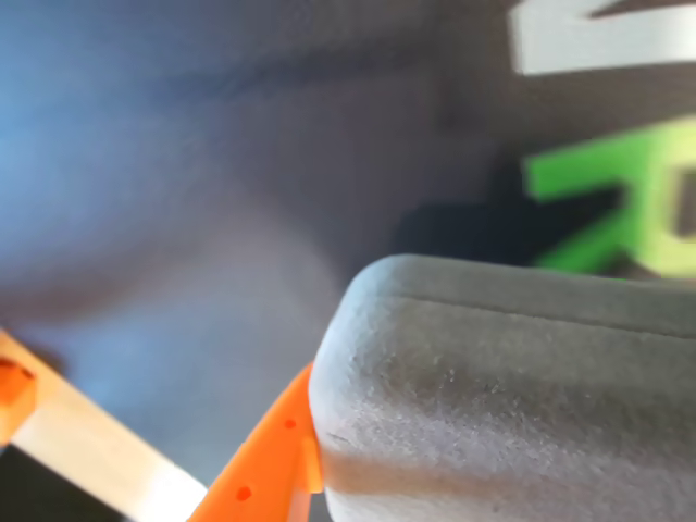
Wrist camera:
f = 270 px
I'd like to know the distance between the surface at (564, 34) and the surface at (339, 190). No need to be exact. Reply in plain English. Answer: The estimated distance from the surface at (339, 190) to the surface at (564, 34) is 9 cm.
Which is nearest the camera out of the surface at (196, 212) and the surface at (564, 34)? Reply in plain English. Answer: Out of the surface at (196, 212) and the surface at (564, 34), closest to the camera is the surface at (564, 34).
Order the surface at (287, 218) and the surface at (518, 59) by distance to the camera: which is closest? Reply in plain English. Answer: The surface at (287, 218) and the surface at (518, 59) differ in depth, and the closer of them is the surface at (518, 59).
